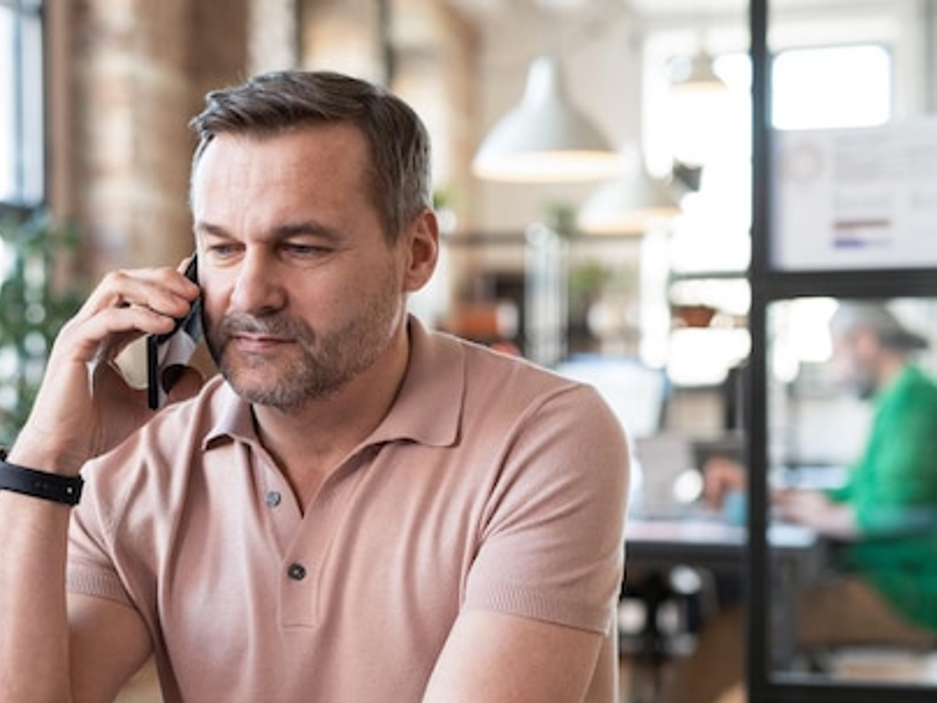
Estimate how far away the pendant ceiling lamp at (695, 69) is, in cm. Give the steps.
Edge pixels: (671, 84), (725, 84)
True span ≈ 20.1 cm
Span in pixels = 725 - 671 = 54 px
Focal length ≈ 1930 px
Depth = focal length × true span / span in pixels = 1930 × 20.1 / 54 = 718.4 cm
